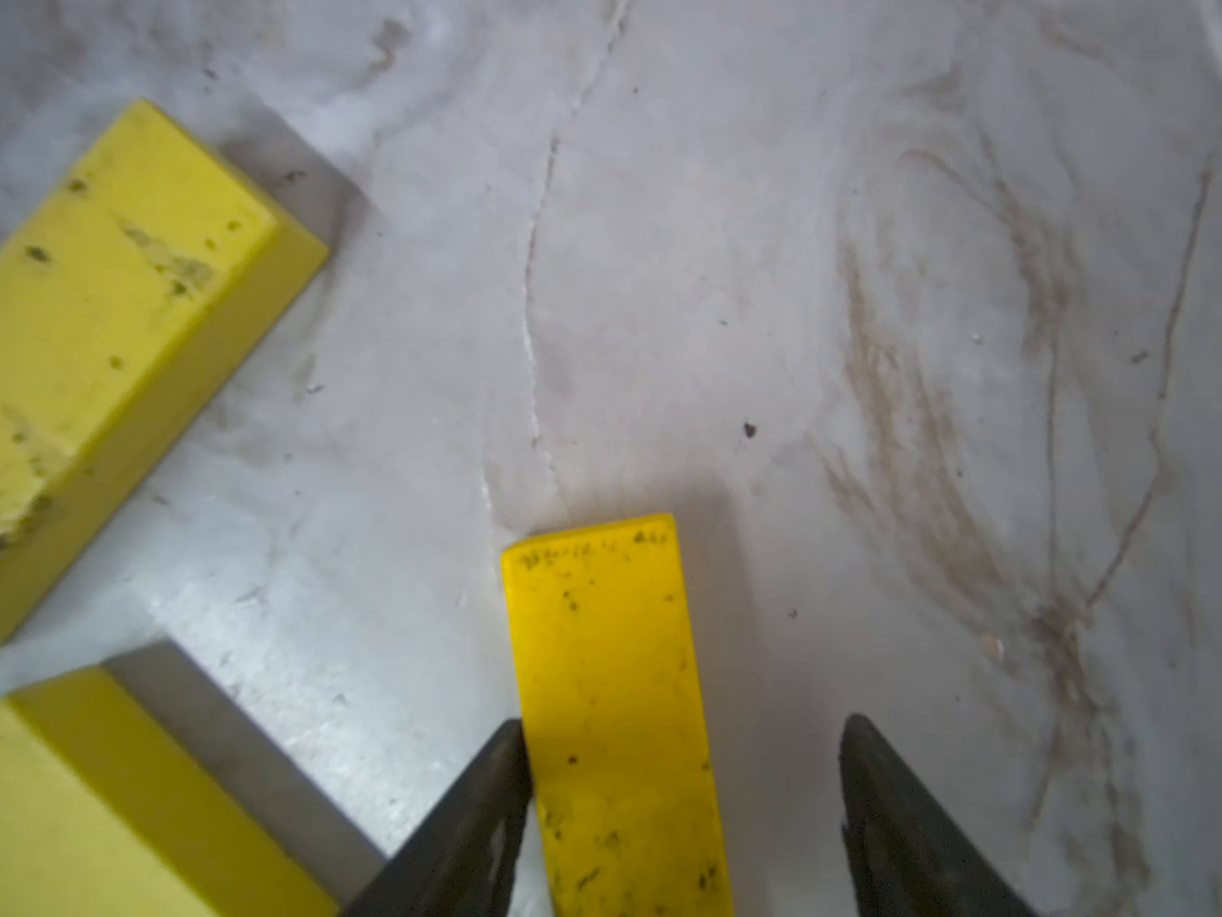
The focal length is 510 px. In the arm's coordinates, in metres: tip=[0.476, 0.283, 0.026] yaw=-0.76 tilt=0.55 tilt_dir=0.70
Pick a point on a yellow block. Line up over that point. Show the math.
Yellow block: pixel (612, 674)
Going straight down, the gripper lands at: (691, 748)
Offset right in the image: about -0.014 m
Offset up in the image: about 0.016 m
Image right, in the arm's axes = (cos(yaw), sin(yaw)) = (cos(-0.76), sin(-0.76)) = (0.725, -0.689)
Image up, in the arm's axes = (-sin(yaw), cos(yaw)) = (0.689, 0.725)
Move = offset right * image right + offset up * image up = -0.014 * (0.725, -0.689) + 0.016 * (0.689, 0.725) = (0.001, 0.021) m
Target = tip + move = (0.476, 0.283) + (0.001, 0.021) = (0.477, 0.304) m
Length of the move = sqrt(0.001^2 + 0.021^2) = 0.021 m
Lined up to begin with (within 0.02 m)? 0.021 >= 0.02, so no
